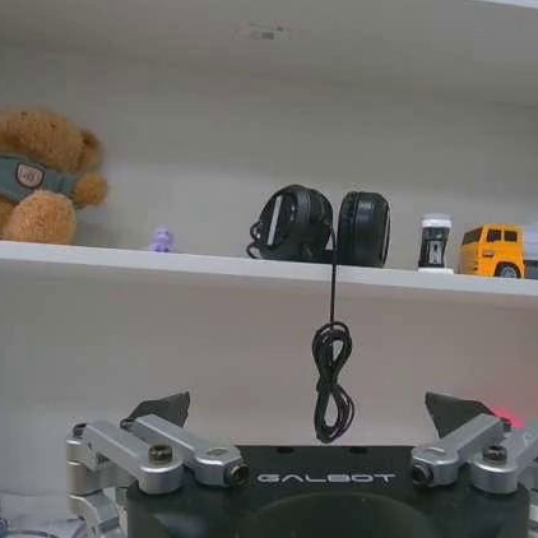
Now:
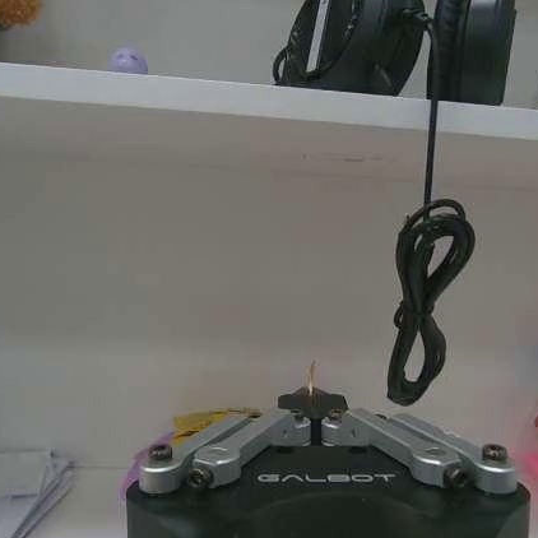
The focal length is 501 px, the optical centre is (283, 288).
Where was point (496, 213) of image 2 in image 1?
[406, 319]
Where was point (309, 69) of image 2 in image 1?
[268, 243]
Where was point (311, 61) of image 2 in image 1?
[270, 239]
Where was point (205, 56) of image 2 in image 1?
[206, 216]
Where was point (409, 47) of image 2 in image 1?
[323, 234]
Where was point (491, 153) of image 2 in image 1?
[378, 288]
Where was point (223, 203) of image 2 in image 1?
[216, 313]
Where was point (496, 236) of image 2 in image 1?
[407, 335]
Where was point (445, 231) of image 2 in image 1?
[336, 338]
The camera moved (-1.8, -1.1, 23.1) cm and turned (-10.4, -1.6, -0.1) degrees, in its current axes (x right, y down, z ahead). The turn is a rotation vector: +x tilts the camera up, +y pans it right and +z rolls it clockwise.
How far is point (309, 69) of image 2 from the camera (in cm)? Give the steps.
Match in image 1: (268, 243)
Lens distortion: small
Without the rotation = (268, 243) rotated by (10.4, 1.6, 0.1) degrees = (282, 149)
Shift in y = 149 - 69 = 80 px
Pixels from centre = 149 - 288 = -139 px
Depth = (focal length * move down - pixels from centre * move ahead) / shift = (501 * (-1.1) - (-139) * 23.1) / 80 = (-551.1 - (-3210.9)) / 80 = 2659.8 / 80 = 33.2 cm
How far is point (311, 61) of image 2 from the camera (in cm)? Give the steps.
Match in image 1: (270, 239)
Lens distortion: small
Without the rotation = (270, 239) rotated by (10.4, 1.6, 0.1) degrees = (284, 144)
Shift in y = 144 - 61 = 83 px
Pixels from centre = 144 - 288 = -144 px
Depth = (focal length * move down - pixels from centre * move ahead) / shift = (501 * (-1.1) - (-144) * 23.1) / 83 = (-551.1 - (-3326.4)) / 83 = 2775.3 / 83 = 33.4 cm
